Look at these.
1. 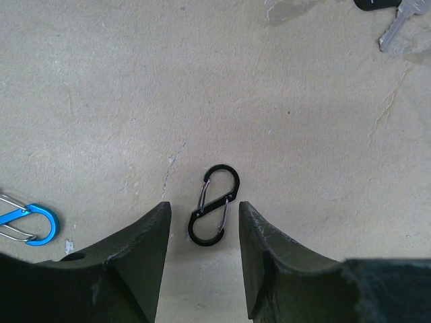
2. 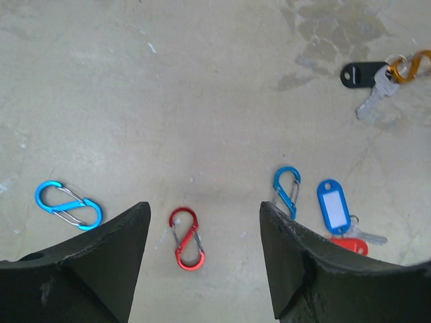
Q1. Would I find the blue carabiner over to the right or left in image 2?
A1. left

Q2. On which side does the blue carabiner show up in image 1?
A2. left

